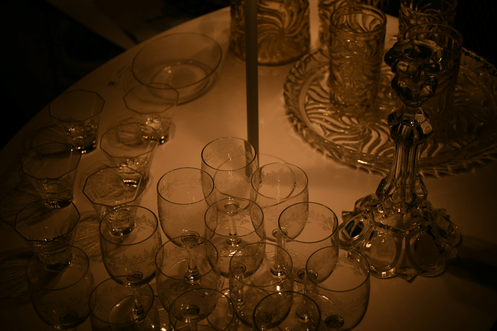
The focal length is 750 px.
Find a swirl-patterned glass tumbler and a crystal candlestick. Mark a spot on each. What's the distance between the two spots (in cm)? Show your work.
Swirl-patterned glass tumbler: at (355, 57), depth ≈ 86.2 cm
Crystal candlestick: at (404, 190), depth ≈ 72.2 cm
Offset across the image ≈ 15.1 cm
Depth offset = 86.2 - 72.2 = 14.0 cm
Straight-line distance = sqrt(offset across the image^2 + depth offset^2) = sqrt(15.1^2 + 14.0^2) = 20.6 cm
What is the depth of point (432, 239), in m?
0.735
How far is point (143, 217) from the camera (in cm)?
74.1
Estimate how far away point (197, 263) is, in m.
0.695
